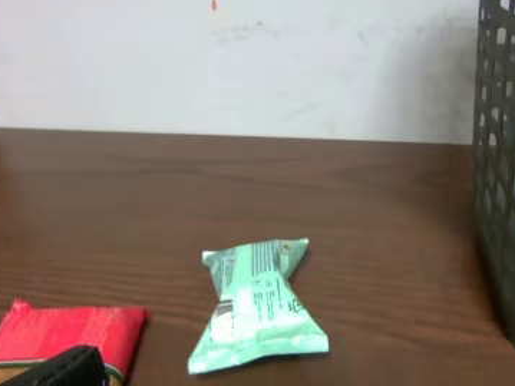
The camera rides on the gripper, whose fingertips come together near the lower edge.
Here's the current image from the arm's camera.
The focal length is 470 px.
required lateral move for the mint-green packet near (x=260, y=325): Left
required lateral move for the red packet near (x=38, y=332): Left
